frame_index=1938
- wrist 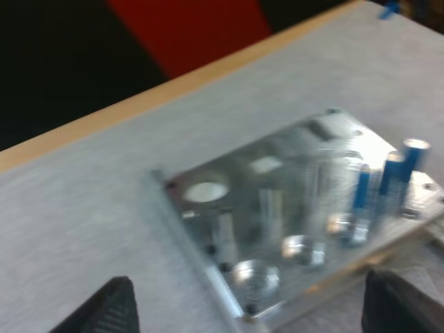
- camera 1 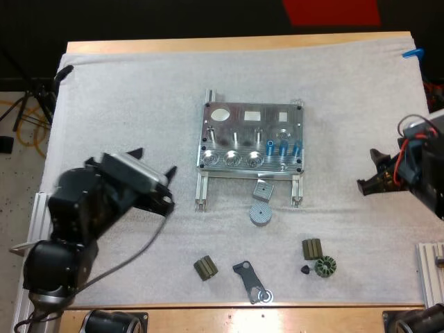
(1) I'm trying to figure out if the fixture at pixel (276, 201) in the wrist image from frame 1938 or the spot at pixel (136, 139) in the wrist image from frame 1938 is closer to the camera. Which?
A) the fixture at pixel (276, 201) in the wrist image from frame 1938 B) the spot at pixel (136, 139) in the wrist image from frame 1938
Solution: A
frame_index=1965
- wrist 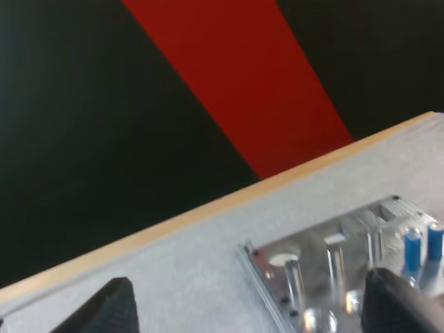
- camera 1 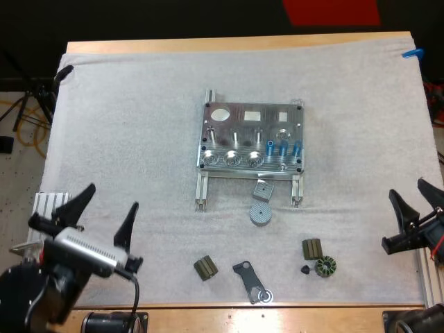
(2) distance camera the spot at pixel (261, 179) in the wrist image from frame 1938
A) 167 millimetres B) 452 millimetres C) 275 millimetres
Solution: B
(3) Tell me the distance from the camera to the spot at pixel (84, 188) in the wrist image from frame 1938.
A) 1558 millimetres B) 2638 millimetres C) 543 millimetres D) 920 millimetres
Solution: C
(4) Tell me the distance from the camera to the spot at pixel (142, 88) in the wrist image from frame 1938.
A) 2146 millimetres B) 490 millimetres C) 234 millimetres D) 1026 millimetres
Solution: D
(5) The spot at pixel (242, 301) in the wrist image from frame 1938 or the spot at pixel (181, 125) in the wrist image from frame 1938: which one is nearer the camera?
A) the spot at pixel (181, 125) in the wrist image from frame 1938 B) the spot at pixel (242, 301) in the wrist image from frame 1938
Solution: B
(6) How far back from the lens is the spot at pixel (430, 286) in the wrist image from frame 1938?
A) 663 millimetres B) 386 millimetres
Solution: B
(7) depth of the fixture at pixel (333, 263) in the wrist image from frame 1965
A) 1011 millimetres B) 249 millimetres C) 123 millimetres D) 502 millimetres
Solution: D
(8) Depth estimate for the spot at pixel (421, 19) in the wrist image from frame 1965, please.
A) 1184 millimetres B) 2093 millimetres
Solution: A
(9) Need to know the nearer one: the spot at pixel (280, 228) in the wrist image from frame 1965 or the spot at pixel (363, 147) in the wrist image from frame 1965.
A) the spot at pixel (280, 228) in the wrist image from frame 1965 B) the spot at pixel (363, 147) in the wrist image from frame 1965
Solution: A
